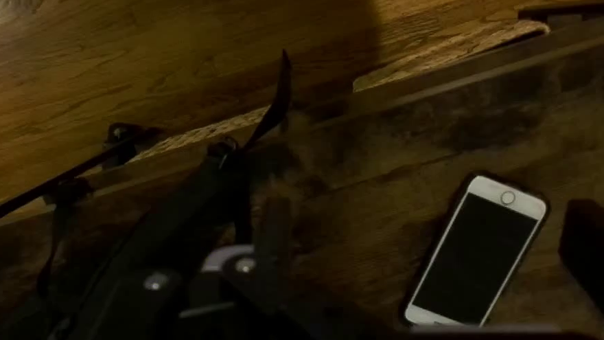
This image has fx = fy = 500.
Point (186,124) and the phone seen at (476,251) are 36 inches apart.
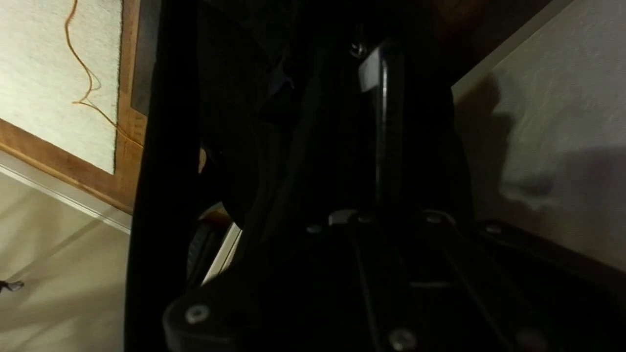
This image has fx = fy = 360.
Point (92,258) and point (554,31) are 108 inches apart.
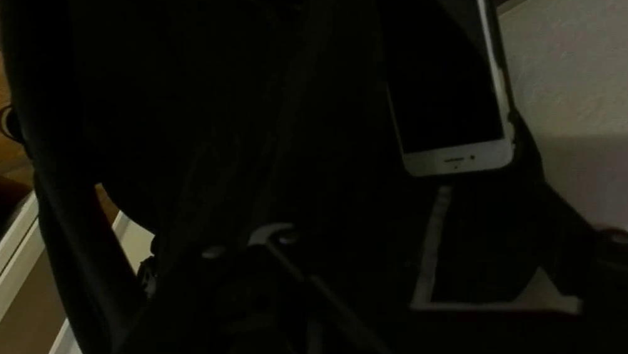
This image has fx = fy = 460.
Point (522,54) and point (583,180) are 5 inches apart.
